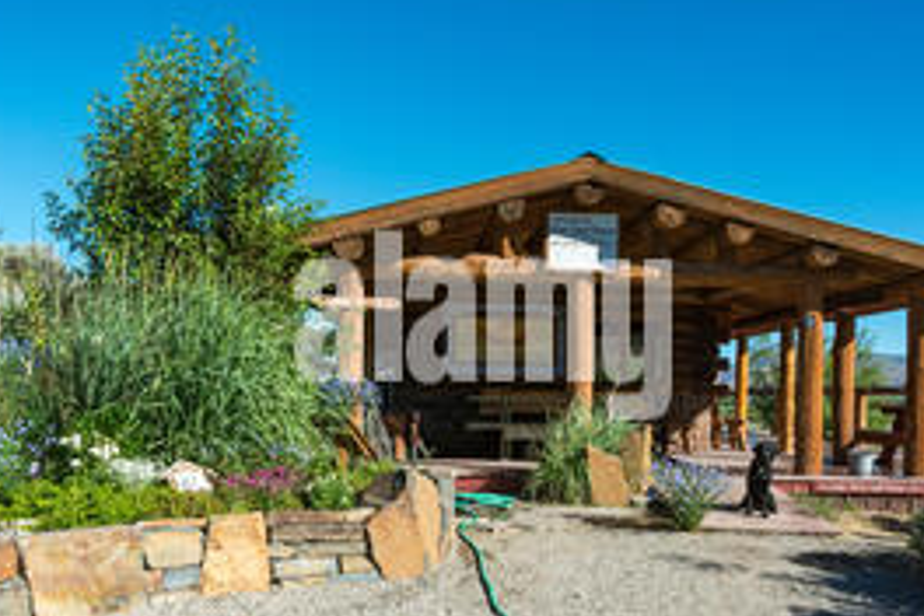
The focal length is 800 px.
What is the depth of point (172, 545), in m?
4.305
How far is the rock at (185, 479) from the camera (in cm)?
479.3
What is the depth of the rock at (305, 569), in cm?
468.8
